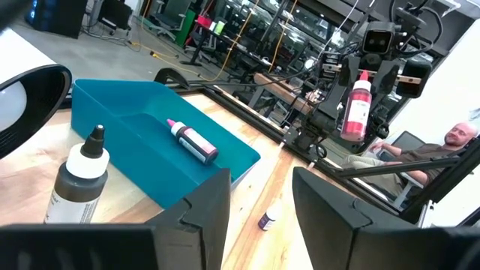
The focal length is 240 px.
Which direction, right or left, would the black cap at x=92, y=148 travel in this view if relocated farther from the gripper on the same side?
Left.
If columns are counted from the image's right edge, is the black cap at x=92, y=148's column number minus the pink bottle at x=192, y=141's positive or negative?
Positive.
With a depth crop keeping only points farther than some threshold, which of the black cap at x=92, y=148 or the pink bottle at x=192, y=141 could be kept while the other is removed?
The pink bottle.
